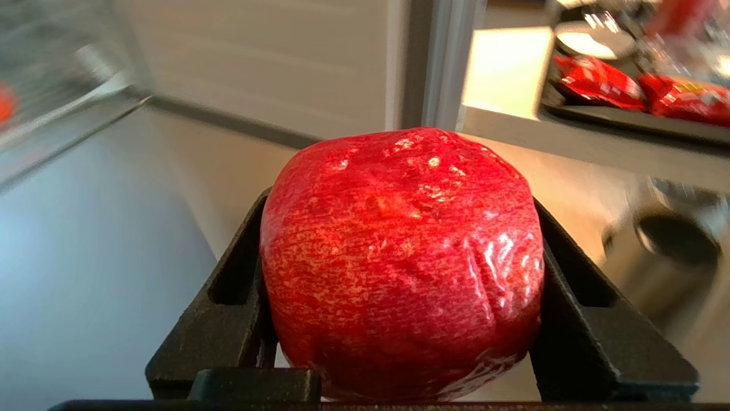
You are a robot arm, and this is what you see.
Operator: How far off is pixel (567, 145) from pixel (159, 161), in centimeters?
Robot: About 49.3 centimeters
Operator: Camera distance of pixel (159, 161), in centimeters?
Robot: About 44.4 centimeters
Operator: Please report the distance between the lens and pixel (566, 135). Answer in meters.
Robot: About 0.431 meters
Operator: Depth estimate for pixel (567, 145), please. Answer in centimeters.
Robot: About 43.6 centimeters
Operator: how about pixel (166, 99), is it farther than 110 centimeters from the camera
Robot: No
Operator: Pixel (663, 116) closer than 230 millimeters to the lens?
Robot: No
